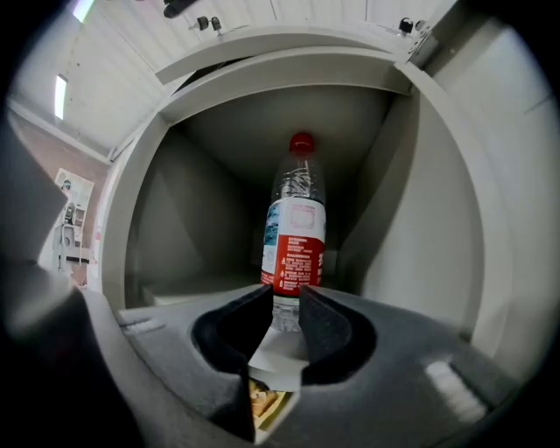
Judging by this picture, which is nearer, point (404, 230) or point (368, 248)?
point (404, 230)

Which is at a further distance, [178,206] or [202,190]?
[202,190]

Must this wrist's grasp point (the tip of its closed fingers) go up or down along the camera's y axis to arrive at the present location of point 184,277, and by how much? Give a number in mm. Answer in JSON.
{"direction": "down", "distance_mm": 43}

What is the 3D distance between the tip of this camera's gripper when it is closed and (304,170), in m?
0.12

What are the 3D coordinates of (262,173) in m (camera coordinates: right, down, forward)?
(-0.042, -0.108, 0.289)

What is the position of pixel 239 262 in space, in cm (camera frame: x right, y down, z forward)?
(-12.5, 12.1, 37.5)

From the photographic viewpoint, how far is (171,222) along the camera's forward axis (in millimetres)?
165

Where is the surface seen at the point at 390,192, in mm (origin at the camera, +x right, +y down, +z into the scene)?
(124, -32, 123)

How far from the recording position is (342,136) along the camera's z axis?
0.522ft

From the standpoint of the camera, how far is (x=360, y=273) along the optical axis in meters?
0.19

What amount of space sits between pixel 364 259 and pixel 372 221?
2.45 inches

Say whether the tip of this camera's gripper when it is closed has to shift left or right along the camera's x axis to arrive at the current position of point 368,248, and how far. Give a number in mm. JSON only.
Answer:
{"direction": "right", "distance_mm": 139}

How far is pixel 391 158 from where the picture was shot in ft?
0.38

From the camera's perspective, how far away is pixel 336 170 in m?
0.24

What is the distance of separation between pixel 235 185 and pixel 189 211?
0.16 meters

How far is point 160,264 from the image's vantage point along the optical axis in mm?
145

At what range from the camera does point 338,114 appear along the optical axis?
4.91 inches

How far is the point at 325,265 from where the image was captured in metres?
0.41

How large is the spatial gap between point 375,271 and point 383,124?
18.7 centimetres

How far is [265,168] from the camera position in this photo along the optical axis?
26.5cm

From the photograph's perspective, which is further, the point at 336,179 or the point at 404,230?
the point at 336,179

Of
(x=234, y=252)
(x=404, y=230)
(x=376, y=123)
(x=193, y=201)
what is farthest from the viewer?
(x=234, y=252)

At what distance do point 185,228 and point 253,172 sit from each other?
18.2 cm

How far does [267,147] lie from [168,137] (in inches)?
5.99

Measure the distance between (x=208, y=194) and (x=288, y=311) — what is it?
0.24 m

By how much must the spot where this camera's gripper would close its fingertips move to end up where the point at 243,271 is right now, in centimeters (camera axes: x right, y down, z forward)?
(-10.5, 9.7, 26.6)

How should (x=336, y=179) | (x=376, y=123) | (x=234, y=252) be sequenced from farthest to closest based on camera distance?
1. (x=234, y=252)
2. (x=336, y=179)
3. (x=376, y=123)
